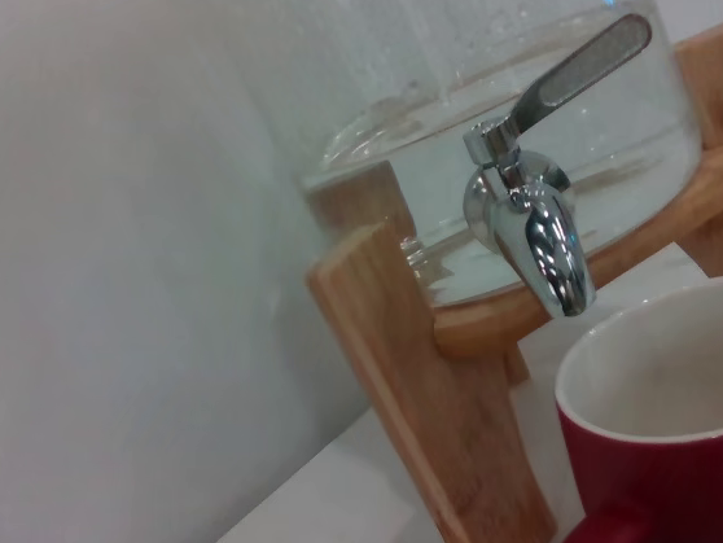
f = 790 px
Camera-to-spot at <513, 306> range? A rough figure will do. Depth: 10 inches.
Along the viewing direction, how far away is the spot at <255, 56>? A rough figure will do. 17 inches or so.
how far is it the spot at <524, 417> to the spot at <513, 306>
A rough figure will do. Straight line: 6 inches.
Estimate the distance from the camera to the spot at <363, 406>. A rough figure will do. 19 inches.
